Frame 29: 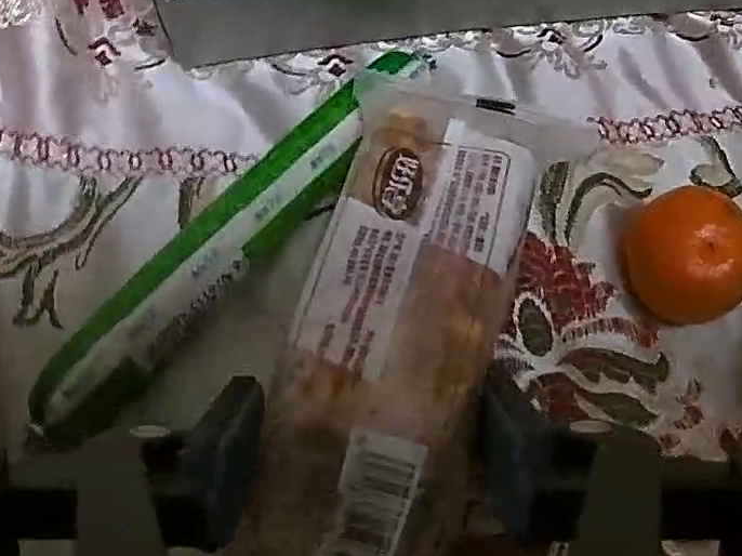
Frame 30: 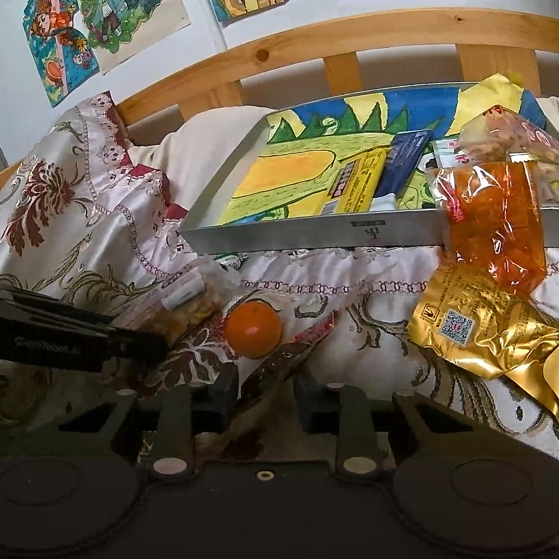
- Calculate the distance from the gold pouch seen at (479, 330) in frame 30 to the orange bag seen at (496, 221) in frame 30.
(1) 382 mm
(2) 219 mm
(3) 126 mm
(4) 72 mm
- 4
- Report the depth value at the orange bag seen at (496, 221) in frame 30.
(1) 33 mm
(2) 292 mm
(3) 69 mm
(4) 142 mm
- 4
